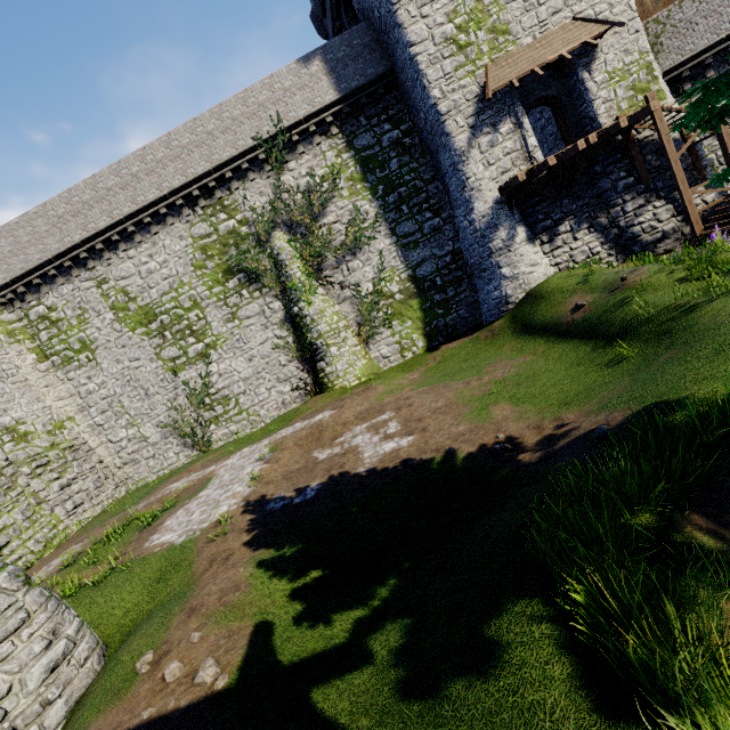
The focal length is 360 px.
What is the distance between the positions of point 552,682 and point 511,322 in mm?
15598

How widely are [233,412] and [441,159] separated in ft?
57.7

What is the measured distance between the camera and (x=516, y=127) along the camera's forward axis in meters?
16.7

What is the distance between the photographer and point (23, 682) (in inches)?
245

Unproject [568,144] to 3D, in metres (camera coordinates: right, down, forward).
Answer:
(10.01, -10.86, 17.95)

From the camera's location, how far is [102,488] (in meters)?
20.0

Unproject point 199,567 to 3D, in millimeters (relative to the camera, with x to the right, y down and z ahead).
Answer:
(-4010, 4893, 8820)

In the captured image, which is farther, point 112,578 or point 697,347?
point 112,578

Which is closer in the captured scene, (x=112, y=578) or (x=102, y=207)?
(x=112, y=578)

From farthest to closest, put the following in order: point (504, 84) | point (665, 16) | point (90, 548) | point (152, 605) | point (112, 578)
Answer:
point (665, 16) → point (504, 84) → point (90, 548) → point (112, 578) → point (152, 605)

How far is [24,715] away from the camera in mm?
6117

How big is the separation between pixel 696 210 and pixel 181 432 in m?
27.6

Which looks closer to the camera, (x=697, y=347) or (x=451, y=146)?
(x=697, y=347)

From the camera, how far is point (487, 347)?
17.2m

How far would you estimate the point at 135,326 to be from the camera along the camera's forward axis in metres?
20.6

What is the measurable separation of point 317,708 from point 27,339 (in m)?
25.1

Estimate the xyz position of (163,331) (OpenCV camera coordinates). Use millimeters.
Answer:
(-11402, -1906, 20672)

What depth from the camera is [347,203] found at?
19.9 m

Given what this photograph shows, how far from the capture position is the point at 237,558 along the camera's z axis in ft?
27.7

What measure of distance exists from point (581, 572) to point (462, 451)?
5484 mm

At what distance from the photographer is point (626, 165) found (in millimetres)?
17016

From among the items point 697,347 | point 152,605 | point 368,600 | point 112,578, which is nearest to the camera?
point 368,600

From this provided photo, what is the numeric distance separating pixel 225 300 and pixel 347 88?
500 inches
